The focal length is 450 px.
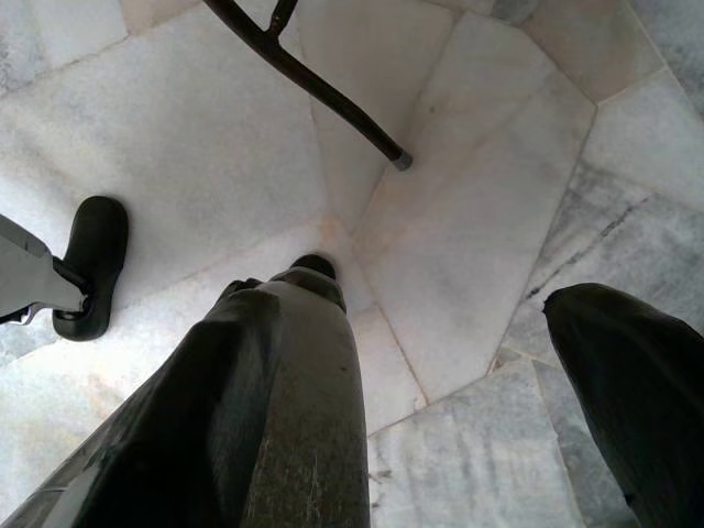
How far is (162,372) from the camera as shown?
68mm

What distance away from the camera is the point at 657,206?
2.044ft

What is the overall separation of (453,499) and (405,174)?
47.6cm

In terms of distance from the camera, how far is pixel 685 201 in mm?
622

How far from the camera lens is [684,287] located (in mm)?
629

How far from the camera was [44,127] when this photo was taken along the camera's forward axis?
58.4cm

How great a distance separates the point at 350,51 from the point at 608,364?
59.3 centimetres

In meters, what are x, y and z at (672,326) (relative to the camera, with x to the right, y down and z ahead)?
(0.051, 0.011, 0.071)

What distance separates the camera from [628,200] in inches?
24.51

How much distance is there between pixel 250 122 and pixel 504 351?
47.3cm

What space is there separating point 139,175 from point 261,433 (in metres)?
0.597

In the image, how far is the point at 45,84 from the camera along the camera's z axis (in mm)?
581

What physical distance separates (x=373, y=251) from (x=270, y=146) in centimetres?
20.0

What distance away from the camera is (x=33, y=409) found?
0.600m

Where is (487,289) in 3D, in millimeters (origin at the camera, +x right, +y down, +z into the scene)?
(187, 47, 615)

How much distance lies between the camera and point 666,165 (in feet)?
2.050

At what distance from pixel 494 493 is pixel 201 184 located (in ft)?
1.997

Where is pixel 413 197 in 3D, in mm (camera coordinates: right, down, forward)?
(82, -81, 609)
